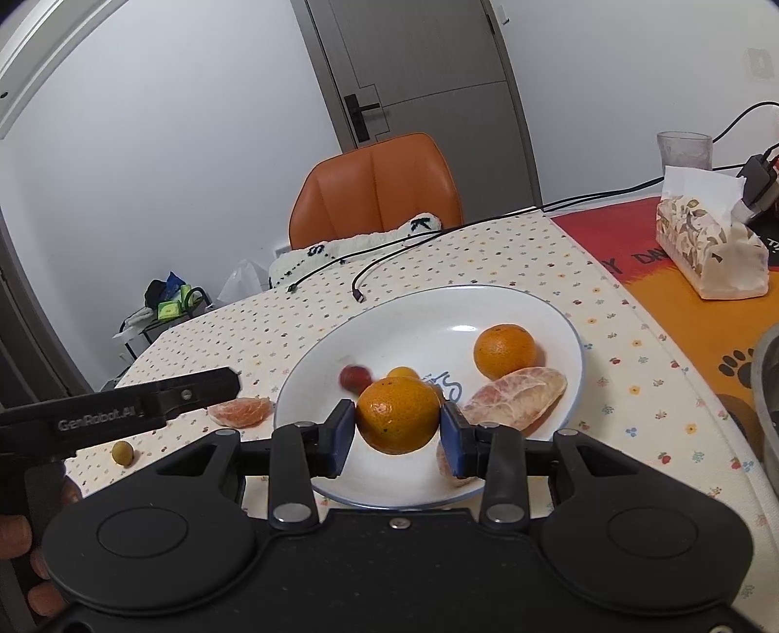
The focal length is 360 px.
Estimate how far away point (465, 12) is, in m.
1.223
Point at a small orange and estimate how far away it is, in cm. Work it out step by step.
Pixel: (504, 348)
Edge pixels: (474, 361), (532, 338)
Span in pixels = sqrt((532 - 474)^2 + (361 - 338)^2) = 62 px
Physical span ≈ 4.1 cm
Distance from the camera = focal length * physical span / span in pixels = 360 * 4.1 / 62 = 23.8 cm
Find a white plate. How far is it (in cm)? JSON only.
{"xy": [428, 330], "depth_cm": 30.7}
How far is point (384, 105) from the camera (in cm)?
146.3
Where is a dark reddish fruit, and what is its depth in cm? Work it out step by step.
Pixel: (355, 379)
Edge pixels: (344, 389), (365, 367)
Span in pixels = sqrt((365 - 344)^2 + (389 - 367)^2) = 30 px
Physical span ≈ 2.4 cm
Distance from the camera = focal length * physical span / span in pixels = 360 * 2.4 / 30 = 28.8 cm
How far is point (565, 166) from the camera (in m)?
1.288
